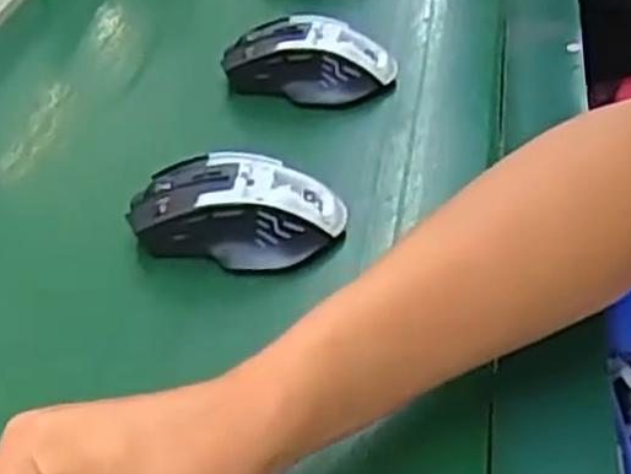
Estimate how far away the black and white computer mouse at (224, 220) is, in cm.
51.7
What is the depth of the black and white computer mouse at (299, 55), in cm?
64.0
